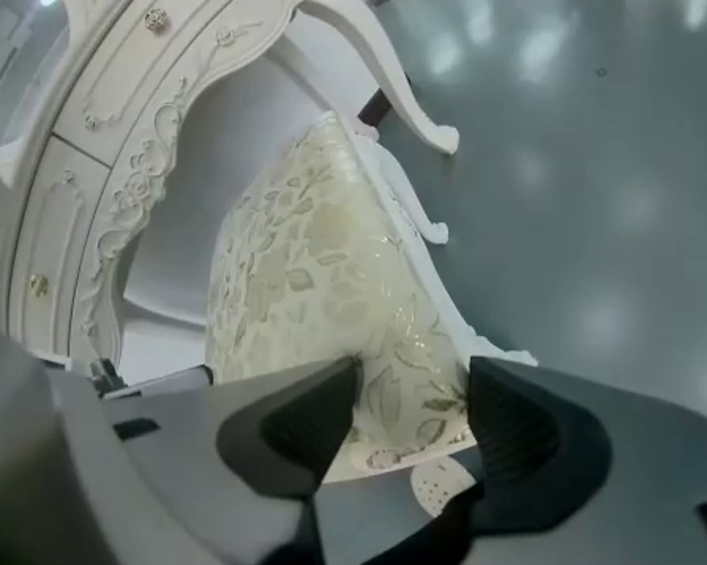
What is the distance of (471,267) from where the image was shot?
22.18 inches

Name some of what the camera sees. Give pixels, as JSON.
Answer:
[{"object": "table", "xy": [138, 98]}, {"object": "cushion", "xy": [313, 273]}]

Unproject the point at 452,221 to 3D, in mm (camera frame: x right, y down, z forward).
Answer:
(275, -167, 614)

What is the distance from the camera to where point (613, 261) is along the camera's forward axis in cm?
32.3

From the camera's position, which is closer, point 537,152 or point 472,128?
point 537,152

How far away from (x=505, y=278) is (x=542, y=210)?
0.633 feet

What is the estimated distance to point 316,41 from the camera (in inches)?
22.31

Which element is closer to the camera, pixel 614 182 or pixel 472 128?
pixel 614 182

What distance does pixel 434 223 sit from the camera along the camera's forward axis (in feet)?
2.10

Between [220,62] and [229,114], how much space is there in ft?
1.57

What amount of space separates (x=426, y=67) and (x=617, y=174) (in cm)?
85.8

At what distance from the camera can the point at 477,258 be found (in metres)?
0.55

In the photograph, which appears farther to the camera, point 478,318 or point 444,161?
point 444,161

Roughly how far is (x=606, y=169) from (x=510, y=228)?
28.8cm

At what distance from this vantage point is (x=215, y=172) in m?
0.72

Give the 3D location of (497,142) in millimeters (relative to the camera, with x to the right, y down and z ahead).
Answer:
(397, -390, 514)

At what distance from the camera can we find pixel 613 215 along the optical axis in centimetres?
31.7

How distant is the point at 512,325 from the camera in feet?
1.57
